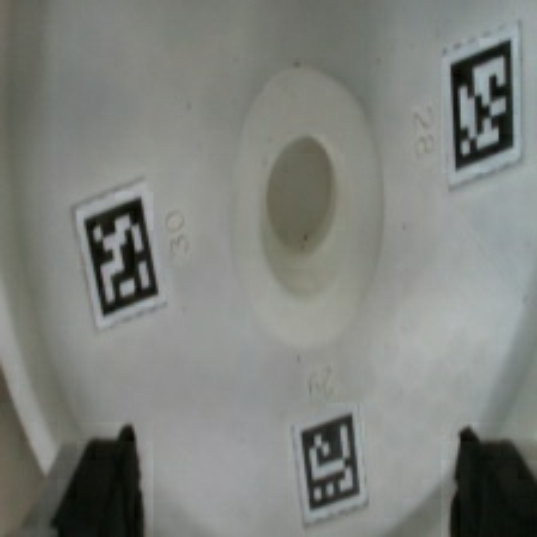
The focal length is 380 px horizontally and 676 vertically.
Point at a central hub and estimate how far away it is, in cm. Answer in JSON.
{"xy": [300, 204], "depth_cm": 13.0}
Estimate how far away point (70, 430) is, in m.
0.14
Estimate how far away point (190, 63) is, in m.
0.12
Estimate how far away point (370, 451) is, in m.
0.15
